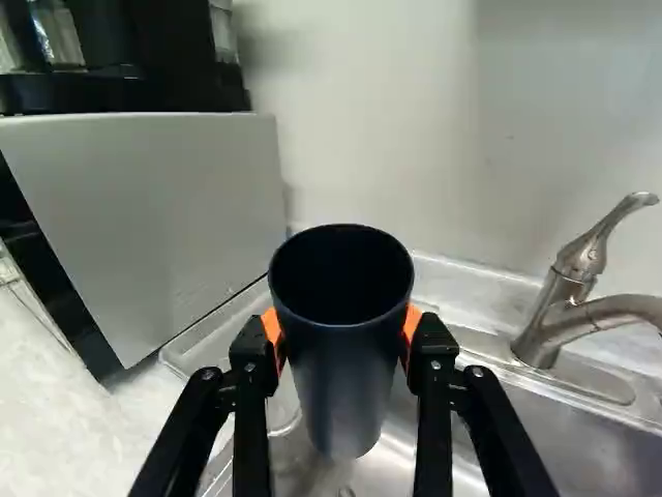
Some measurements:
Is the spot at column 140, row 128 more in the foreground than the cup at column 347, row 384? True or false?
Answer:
False.
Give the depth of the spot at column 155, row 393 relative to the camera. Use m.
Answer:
0.322 m.
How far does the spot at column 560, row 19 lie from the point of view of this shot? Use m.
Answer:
0.285 m.
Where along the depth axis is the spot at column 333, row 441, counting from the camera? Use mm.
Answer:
170 mm.
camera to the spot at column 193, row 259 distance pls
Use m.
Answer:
0.368 m.
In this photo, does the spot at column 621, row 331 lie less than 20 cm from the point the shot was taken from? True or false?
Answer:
False.
